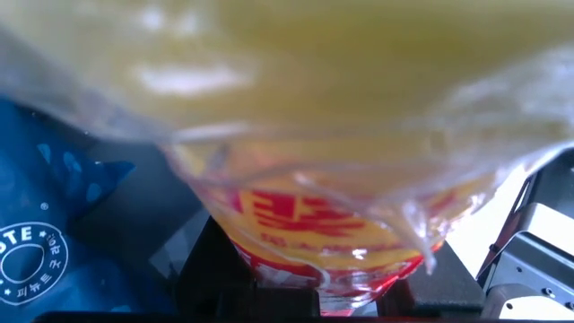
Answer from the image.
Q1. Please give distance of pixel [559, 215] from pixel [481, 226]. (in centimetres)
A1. 8.3 centimetres

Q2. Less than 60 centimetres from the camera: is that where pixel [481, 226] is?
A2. yes

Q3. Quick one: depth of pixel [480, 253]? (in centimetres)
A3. 38.2 centimetres

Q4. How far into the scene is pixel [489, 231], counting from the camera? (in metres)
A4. 0.394 metres

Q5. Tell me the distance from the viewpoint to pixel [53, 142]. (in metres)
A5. 0.227 metres

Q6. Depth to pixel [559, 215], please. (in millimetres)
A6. 355 millimetres

